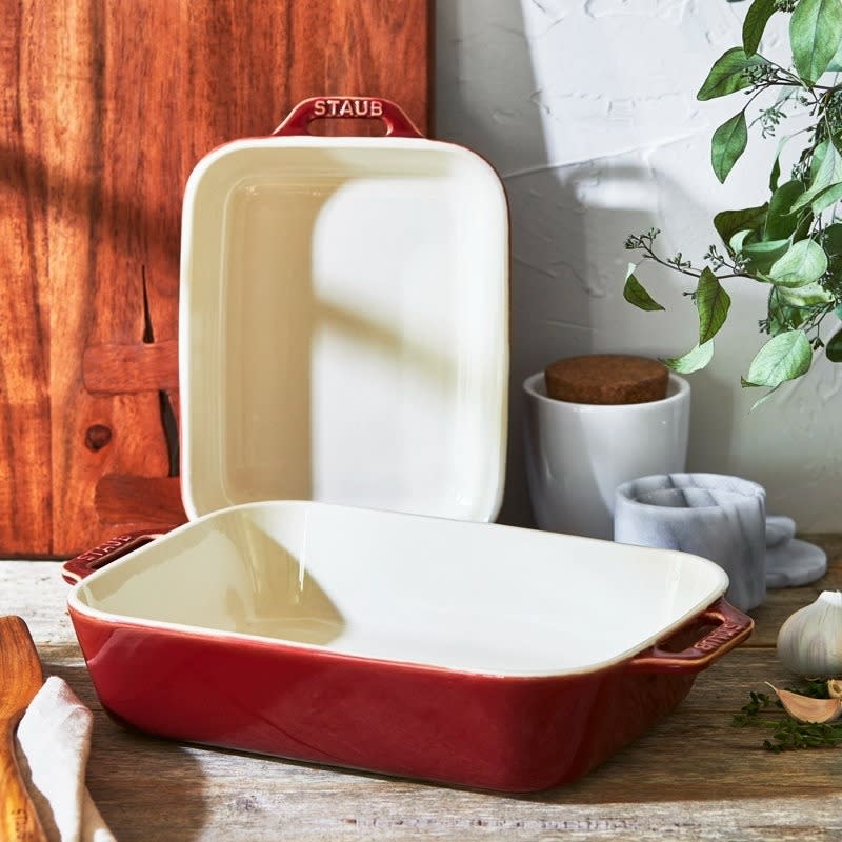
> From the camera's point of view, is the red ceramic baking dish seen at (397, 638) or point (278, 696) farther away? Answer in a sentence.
As for point (278, 696) and the red ceramic baking dish seen at (397, 638), the farther away is the red ceramic baking dish seen at (397, 638).
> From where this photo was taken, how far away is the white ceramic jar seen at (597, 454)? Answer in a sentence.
The estimated depth of the white ceramic jar seen at (597, 454) from the camera is 45.6 inches.
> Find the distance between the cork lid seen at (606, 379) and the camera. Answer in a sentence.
The cork lid seen at (606, 379) has a depth from the camera of 46.0 inches.
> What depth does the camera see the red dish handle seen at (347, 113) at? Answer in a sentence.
Along the camera's viewing axis, the red dish handle seen at (347, 113) is 44.6 inches out.
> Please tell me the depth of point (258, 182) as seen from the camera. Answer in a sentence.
The z-distance from the camera to point (258, 182) is 46.1 inches.
